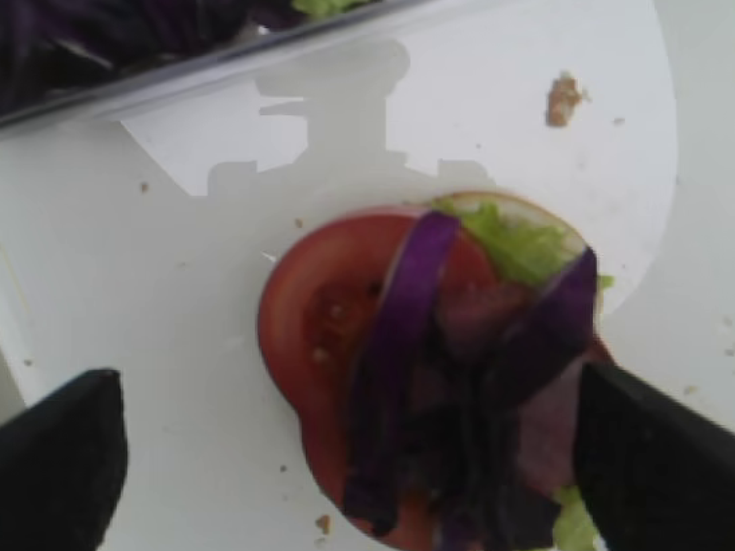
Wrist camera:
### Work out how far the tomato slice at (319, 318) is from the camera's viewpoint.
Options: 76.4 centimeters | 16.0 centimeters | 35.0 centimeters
16.0 centimeters

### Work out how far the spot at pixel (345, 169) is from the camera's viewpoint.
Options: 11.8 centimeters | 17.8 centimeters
17.8 centimeters

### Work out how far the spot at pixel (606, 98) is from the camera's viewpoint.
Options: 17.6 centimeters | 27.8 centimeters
17.6 centimeters

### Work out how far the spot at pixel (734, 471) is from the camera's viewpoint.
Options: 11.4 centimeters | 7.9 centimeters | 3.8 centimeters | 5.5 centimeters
7.9 centimeters

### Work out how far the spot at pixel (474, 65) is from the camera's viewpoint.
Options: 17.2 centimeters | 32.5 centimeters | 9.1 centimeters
17.2 centimeters

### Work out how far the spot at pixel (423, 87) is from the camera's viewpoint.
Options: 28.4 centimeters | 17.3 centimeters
17.3 centimeters

